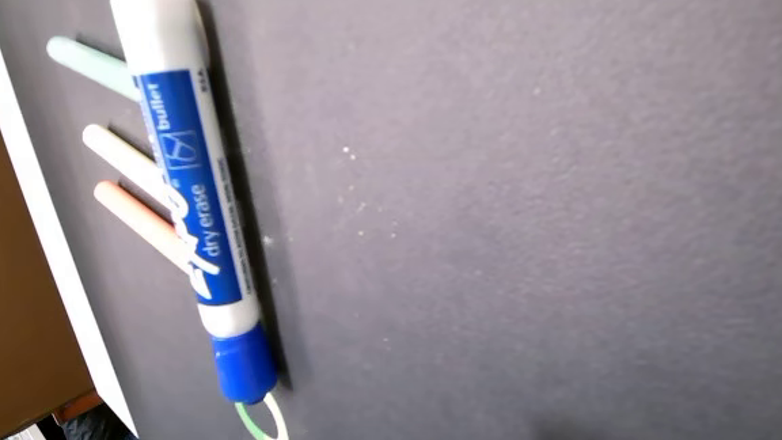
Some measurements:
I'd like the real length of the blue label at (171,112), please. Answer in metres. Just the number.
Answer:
0.062
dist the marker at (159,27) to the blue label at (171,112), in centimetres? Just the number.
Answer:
1.9
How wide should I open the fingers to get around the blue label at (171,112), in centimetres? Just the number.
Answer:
1.2
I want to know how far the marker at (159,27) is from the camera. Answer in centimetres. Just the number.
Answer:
10.8
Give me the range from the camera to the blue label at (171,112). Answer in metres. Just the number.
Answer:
0.115
